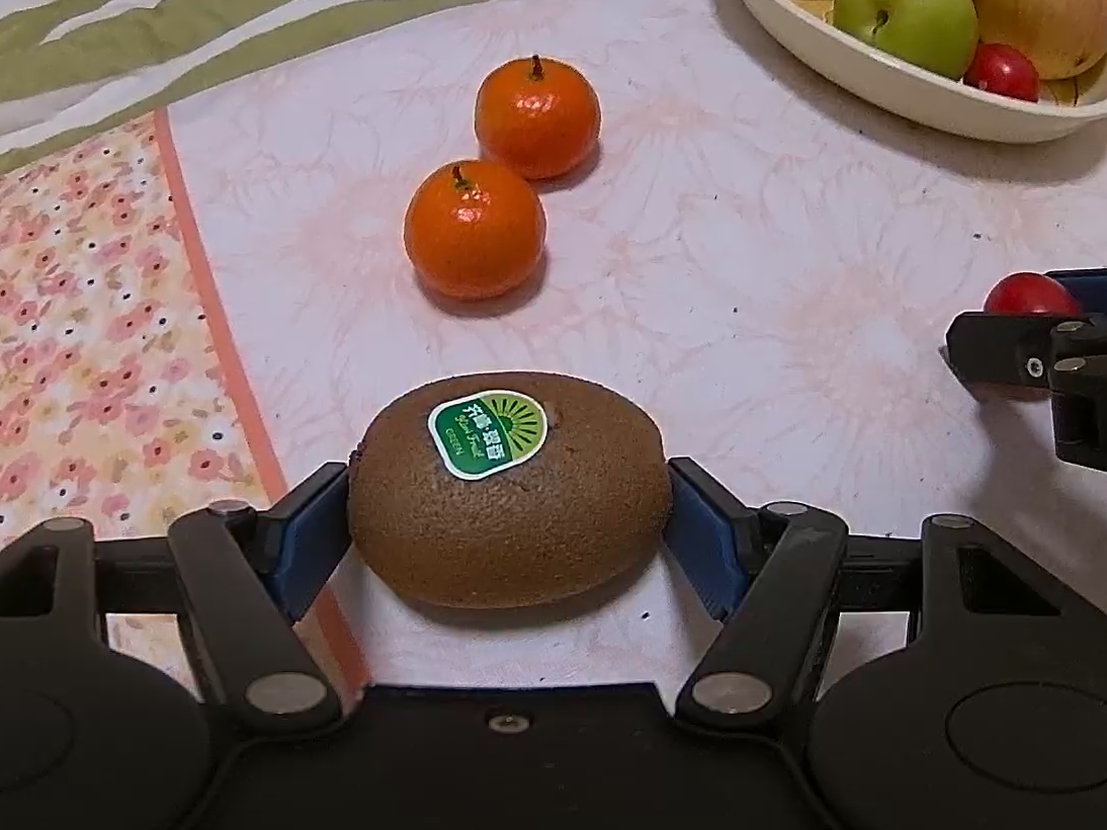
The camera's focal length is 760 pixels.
- Imagine showing someone this image flipped left-to-right; which object would they see farther right, the small red fruit located at column 1018, row 294 or the kiwi?
- the kiwi
- Suppose the kiwi was accidentally set down in the small red fruit located at column 1018, row 294's spot. To return it, should it go left or right in this view?
- left
- Cropping away the upper part of the picture bit by bit, which of the kiwi or the small red fruit located at column 1018, row 294 is the last to remain?
- the kiwi
